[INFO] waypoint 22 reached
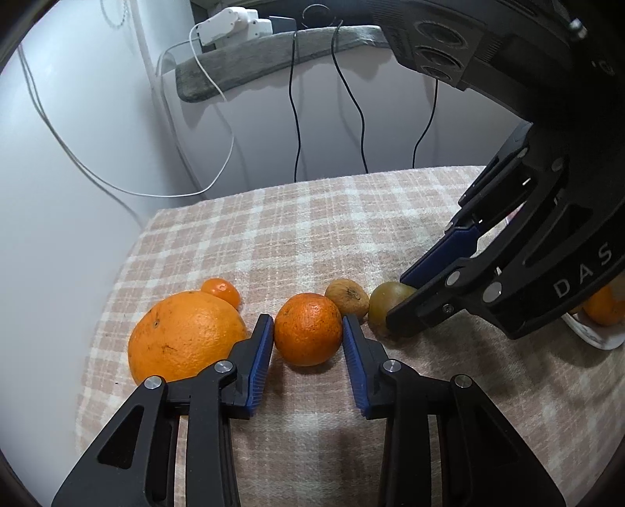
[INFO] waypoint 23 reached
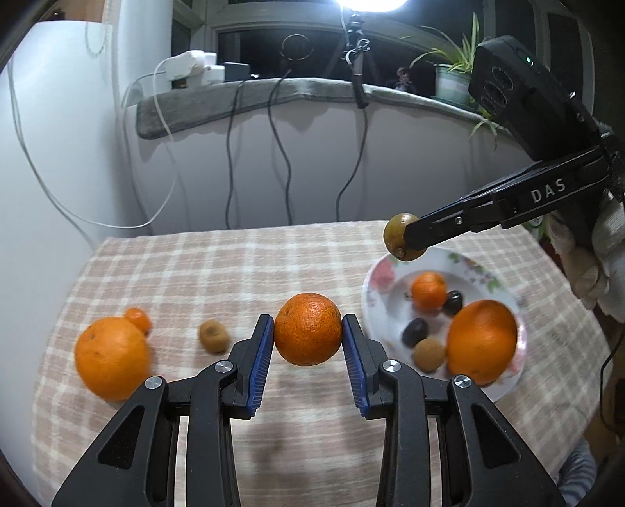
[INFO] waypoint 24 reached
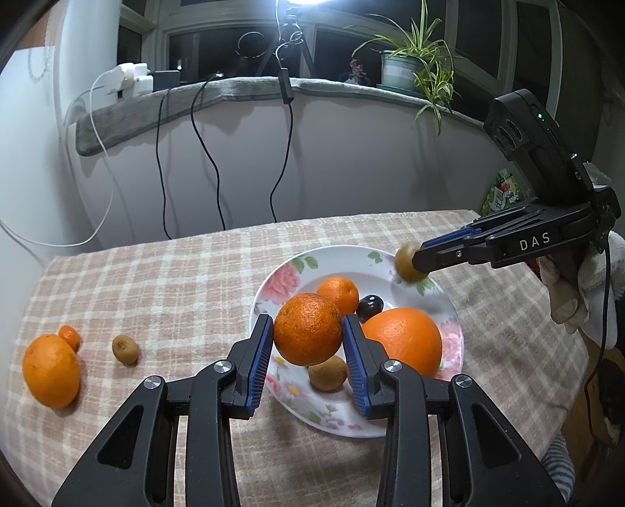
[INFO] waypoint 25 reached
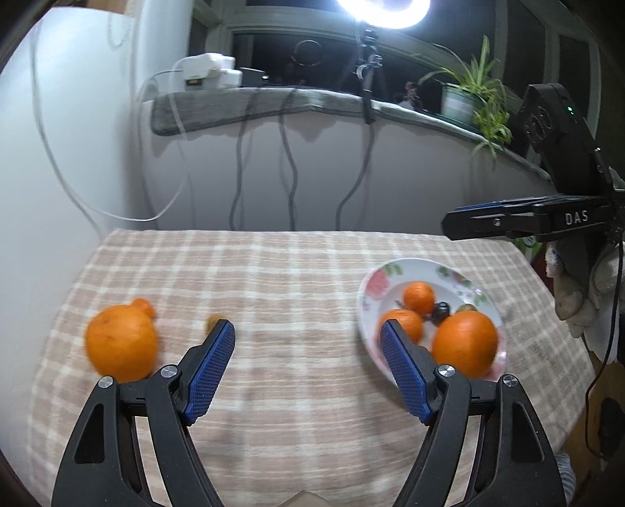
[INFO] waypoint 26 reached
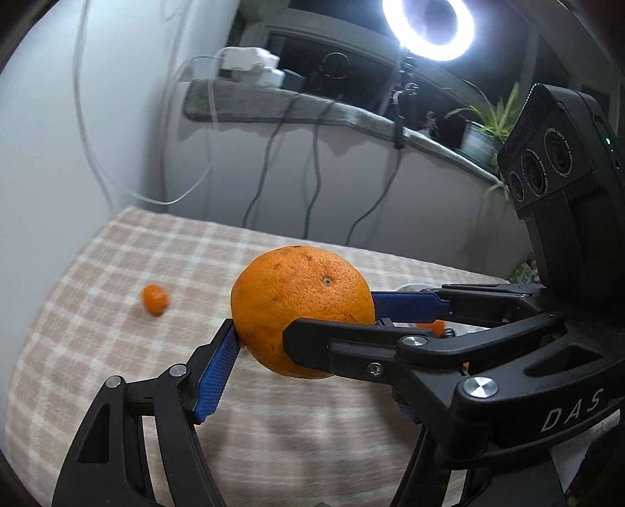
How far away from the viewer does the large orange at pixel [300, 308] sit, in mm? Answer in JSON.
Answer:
{"answer_mm": 95}
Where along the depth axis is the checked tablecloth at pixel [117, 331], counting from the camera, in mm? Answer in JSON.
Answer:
{"answer_mm": 161}
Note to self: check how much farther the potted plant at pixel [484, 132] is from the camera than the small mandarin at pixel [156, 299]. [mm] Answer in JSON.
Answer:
{"answer_mm": 259}
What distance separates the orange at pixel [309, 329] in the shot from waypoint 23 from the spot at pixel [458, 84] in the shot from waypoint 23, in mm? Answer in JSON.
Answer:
{"answer_mm": 657}
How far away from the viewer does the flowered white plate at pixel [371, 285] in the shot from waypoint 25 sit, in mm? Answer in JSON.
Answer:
{"answer_mm": 236}
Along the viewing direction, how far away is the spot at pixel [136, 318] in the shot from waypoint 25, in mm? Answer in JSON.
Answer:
{"answer_mm": 157}
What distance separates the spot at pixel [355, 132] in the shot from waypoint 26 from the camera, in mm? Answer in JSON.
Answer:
{"answer_mm": 413}
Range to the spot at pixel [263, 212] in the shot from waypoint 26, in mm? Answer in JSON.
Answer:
{"answer_mm": 516}
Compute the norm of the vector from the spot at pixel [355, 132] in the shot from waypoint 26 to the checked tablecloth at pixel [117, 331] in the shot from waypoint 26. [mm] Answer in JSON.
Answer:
{"answer_mm": 480}
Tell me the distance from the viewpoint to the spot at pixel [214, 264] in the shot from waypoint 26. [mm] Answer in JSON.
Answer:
{"answer_mm": 263}
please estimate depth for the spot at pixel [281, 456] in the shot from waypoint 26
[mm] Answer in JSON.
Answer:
{"answer_mm": 130}
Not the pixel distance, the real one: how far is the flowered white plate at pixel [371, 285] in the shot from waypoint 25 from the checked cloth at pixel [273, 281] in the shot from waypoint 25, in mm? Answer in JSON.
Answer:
{"answer_mm": 108}
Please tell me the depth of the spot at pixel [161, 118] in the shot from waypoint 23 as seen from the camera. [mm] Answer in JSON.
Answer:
{"answer_mm": 315}
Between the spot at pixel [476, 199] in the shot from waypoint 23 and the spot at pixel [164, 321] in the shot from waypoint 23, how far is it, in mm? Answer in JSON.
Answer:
{"answer_mm": 264}
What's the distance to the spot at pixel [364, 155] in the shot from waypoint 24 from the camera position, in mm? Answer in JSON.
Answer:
{"answer_mm": 485}
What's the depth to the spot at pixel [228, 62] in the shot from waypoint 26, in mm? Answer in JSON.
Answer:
{"answer_mm": 343}
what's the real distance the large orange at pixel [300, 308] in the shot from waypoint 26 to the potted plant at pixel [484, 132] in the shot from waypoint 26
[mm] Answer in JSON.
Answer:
{"answer_mm": 691}
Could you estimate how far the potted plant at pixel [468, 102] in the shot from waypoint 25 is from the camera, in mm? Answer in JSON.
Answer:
{"answer_mm": 409}
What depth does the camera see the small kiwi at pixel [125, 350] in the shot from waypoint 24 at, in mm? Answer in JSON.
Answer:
{"answer_mm": 150}
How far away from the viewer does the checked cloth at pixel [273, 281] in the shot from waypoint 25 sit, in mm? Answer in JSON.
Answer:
{"answer_mm": 269}
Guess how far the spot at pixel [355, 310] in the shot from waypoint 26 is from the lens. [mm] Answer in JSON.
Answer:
{"answer_mm": 103}
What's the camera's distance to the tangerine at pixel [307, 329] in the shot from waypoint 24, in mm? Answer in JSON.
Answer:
{"answer_mm": 108}
